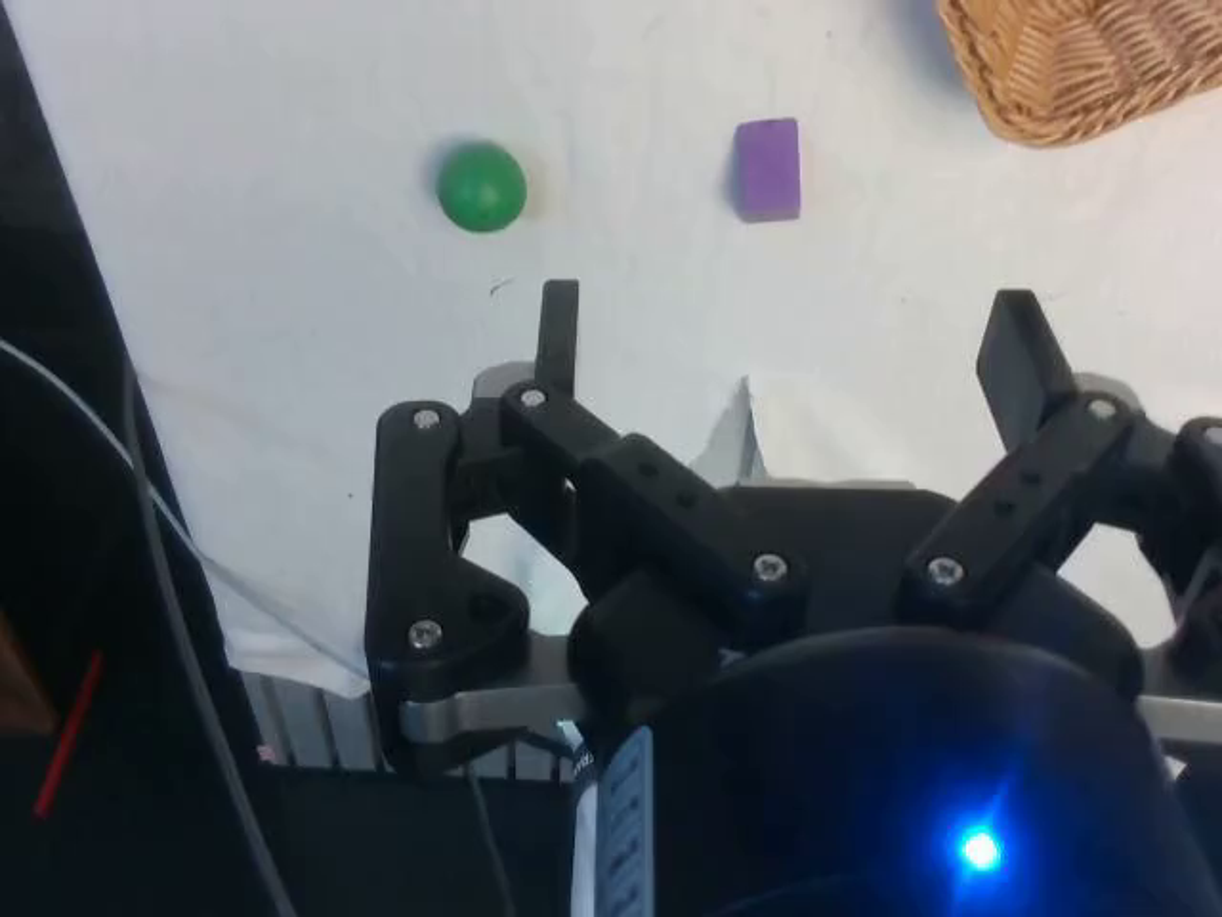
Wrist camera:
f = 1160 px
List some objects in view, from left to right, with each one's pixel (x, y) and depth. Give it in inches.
- red stick: [50, 786]; 44.2 in
- green ball: [482, 188]; 21.9 in
- purple block: [766, 151]; 22.0 in
- wicker basket: [1037, 71]; 19.2 in

